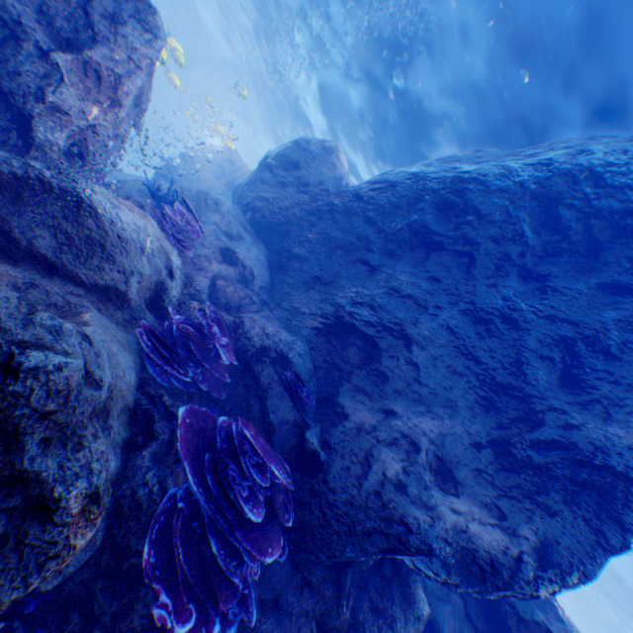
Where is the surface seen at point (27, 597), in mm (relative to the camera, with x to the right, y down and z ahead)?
(-2162, 2103, 2365)

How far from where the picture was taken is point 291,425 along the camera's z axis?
16.5 feet

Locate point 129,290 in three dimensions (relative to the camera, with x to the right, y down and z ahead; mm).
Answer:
(-2417, -338, 4082)

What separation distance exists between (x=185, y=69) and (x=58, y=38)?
33.8 metres

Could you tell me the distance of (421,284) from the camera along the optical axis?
21.2 ft

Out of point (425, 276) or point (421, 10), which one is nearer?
point (425, 276)

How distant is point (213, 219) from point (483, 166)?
6209 mm

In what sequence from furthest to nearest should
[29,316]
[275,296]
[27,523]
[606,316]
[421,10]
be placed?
[421,10] → [275,296] → [606,316] → [29,316] → [27,523]

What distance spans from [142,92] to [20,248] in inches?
150

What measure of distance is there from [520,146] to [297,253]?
7.45 m

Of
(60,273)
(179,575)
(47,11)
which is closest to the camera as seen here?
(179,575)

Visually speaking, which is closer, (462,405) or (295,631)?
(295,631)

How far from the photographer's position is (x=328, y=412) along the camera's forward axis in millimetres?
5273

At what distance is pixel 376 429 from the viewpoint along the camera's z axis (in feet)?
15.6

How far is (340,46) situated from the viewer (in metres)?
13.9

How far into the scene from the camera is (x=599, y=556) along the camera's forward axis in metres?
3.80

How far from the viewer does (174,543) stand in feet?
9.74

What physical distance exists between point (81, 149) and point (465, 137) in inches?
438

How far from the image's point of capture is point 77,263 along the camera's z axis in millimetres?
3734

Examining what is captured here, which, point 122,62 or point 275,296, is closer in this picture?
point 122,62

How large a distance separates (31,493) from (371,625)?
4492 millimetres

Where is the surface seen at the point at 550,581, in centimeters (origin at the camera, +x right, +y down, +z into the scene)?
(277, 313, 375)

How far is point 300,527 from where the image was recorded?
4.08 meters
